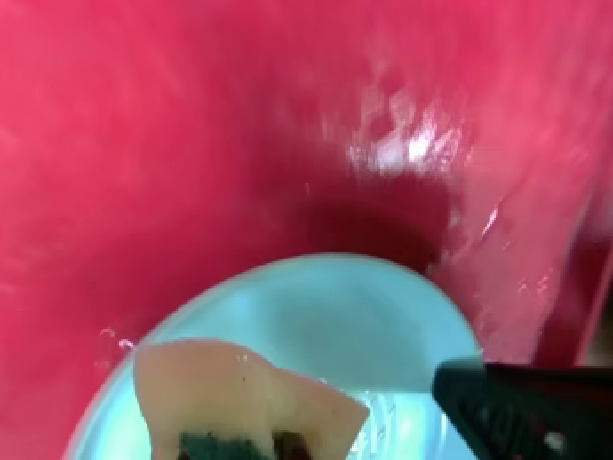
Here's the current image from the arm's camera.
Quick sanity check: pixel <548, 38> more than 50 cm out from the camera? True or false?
False
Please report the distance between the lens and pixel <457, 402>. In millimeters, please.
239 mm
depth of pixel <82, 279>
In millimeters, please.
183 mm
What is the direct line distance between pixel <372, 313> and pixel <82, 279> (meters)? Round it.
0.12 m
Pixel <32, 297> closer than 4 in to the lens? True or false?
False
